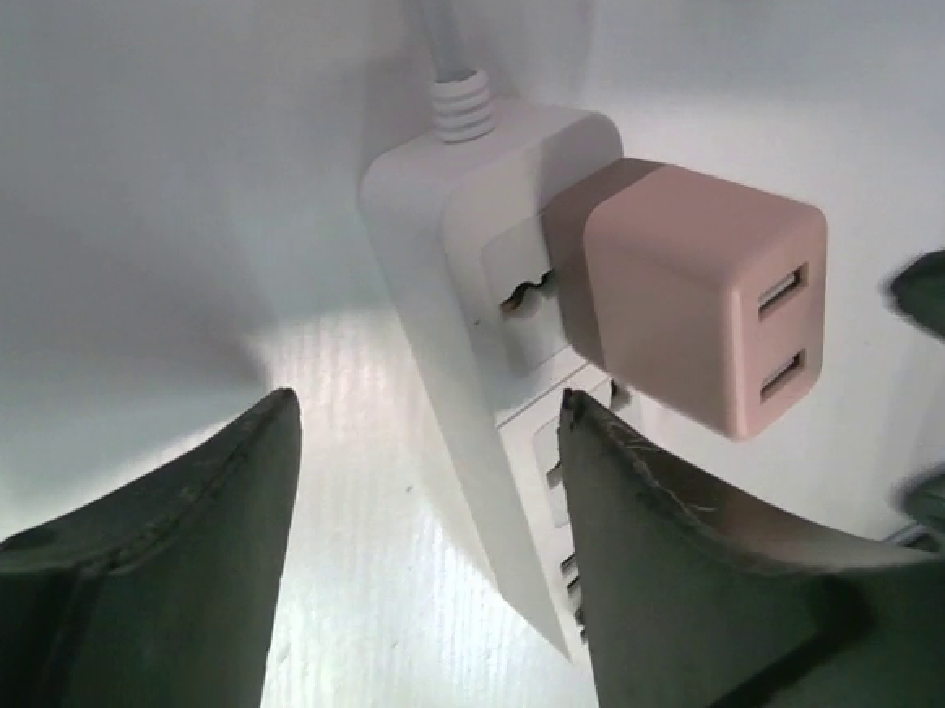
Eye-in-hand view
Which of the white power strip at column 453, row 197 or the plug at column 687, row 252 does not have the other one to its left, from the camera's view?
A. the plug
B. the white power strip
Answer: B
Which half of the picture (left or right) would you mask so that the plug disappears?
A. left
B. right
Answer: B
